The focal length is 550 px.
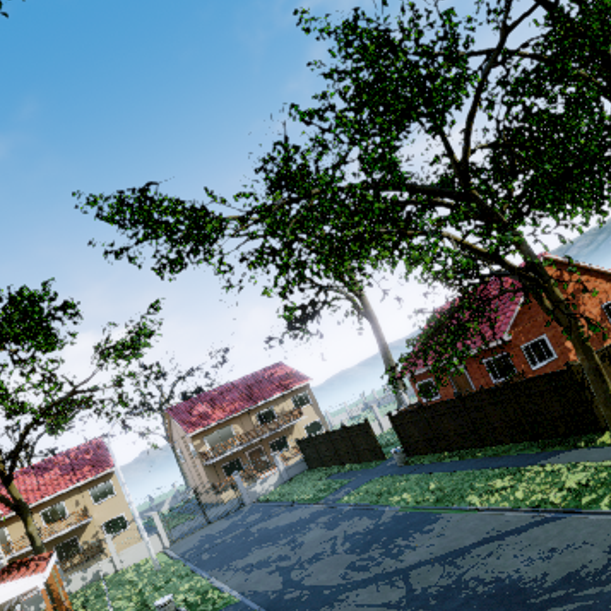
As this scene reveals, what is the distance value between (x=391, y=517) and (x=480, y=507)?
13.9ft

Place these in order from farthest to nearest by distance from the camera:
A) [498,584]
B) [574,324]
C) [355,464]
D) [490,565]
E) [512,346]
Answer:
[355,464] → [512,346] → [574,324] → [490,565] → [498,584]

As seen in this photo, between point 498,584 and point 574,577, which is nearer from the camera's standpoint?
point 574,577

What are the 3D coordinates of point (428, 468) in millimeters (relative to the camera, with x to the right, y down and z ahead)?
(5601, 7538, 25124)

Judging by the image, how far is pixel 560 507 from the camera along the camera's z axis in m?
14.7

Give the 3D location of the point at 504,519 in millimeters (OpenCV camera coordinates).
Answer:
(5572, 6089, 15502)

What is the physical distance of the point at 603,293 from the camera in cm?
3327

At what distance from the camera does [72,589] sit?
1318 inches

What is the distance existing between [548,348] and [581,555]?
20321mm

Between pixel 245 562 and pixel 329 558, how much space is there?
6.17 m

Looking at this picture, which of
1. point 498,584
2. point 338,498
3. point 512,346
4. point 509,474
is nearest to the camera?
point 498,584

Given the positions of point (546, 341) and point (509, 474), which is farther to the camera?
point (546, 341)

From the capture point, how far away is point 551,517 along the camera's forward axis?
46.8ft

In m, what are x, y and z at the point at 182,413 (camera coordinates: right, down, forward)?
(-12.10, 10.65, 52.40)

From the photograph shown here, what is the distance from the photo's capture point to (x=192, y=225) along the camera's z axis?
51.7ft

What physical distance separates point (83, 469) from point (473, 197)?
4222 cm

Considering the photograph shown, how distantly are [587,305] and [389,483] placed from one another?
54.0 feet

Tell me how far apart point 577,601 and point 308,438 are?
30781mm

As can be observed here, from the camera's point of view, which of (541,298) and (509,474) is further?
(509,474)

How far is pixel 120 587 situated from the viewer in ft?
95.0

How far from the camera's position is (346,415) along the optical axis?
76.1 m

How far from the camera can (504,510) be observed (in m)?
16.2

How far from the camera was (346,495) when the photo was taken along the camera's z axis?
2749 cm
